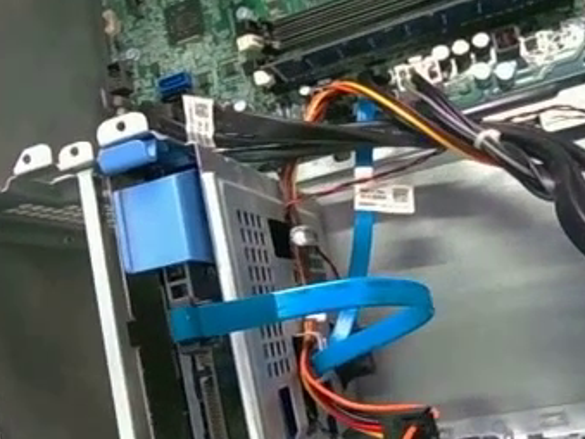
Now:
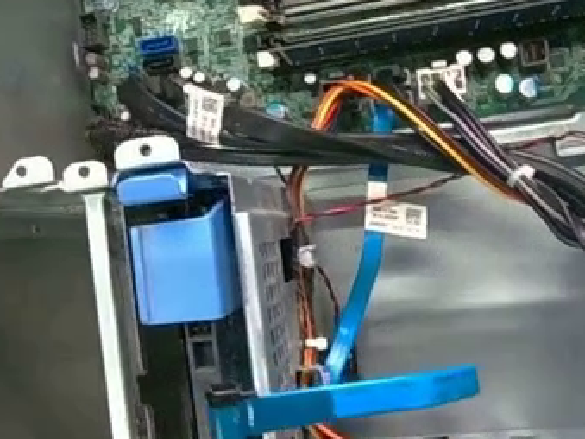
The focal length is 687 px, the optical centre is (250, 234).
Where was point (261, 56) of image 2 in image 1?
[257, 75]
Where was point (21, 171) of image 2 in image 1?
[27, 159]
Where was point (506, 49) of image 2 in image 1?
[478, 39]
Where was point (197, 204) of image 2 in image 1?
[170, 170]
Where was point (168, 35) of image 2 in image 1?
[181, 72]
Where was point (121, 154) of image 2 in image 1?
[102, 132]
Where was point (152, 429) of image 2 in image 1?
[142, 369]
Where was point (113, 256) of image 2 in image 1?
[103, 221]
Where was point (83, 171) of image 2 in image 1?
[74, 151]
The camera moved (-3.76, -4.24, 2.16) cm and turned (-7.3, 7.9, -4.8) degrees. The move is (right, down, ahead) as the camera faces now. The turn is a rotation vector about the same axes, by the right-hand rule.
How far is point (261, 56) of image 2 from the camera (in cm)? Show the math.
Match in image 1: (257, 75)
Lens distortion: small
With the camera's turn undone = (257, 75) rotated by (7.3, -7.9, 4.8) degrees = (178, -25)
Shift in x = 178 - 261 = -83 px
Pixels from centre = 178 - 250 = -72 px
Depth = (focal length * move right - pixels from centre * move ahead) / shift = (687 * (-3.76) - (-72) * 2.16) / (-83) = (-2583.12 - (-155.52)) / (-83) = -2427.6 / (-83) = 29.2 cm
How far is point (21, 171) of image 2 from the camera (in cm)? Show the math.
Match in image 1: (27, 159)
Lens distortion: small
With the camera's turn undone = (27, 159) rotated by (7.3, -7.9, 4.8) degrees = (-79, 37)
Shift in y = 37 - 171 = -134 px
Pixels from centre = 37 - 234 = -197 px
Depth = (focal length * move down - pixels from centre * move ahead) / shift = (687 * (-4.24) - (-197) * 2.16) / (-134) = (-2912.88 - (-425.52)) / (-134) = -2487.36 / (-134) = 18.6 cm
